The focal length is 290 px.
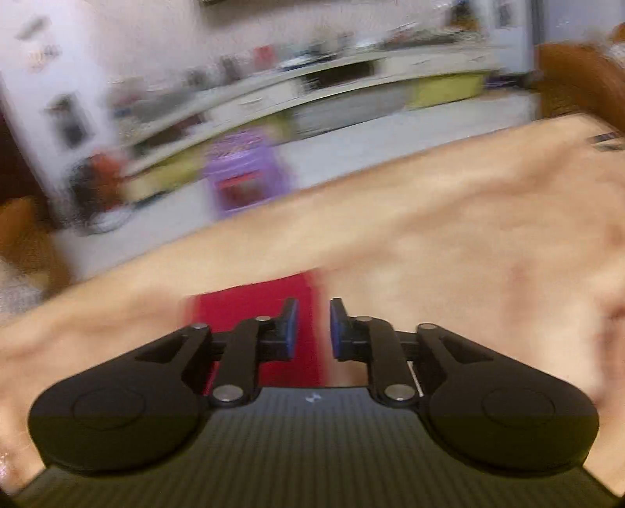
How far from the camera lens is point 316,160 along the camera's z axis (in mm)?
1296

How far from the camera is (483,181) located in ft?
0.742

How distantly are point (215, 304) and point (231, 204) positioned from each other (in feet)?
2.703

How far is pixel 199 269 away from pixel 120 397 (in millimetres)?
201

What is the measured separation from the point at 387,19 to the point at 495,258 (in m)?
1.754

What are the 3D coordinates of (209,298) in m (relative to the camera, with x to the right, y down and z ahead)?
(-0.082, 0.040, 0.209)

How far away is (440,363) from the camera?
0.066 m

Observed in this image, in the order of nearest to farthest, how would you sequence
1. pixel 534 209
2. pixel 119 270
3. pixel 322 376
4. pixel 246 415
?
pixel 246 415
pixel 322 376
pixel 534 209
pixel 119 270

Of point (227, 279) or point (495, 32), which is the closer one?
point (227, 279)

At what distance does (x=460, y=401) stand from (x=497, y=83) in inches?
83.78

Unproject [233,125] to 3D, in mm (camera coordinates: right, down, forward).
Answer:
(-424, -615, 1338)

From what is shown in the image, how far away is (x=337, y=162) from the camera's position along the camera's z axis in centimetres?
124.2

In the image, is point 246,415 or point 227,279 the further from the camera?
point 227,279

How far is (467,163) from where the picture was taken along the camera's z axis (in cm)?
24.8

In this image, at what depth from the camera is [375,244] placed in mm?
204

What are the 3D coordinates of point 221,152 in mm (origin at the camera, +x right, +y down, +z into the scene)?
(-338, -335, 951)

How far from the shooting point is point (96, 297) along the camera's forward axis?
0.808 feet

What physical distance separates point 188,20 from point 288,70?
684 millimetres

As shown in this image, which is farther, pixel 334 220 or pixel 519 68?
pixel 519 68

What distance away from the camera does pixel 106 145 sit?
1410mm

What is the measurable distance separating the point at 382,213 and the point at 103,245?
63.52 inches

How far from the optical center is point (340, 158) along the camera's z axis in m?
1.264

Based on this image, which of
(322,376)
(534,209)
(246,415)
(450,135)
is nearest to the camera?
(246,415)
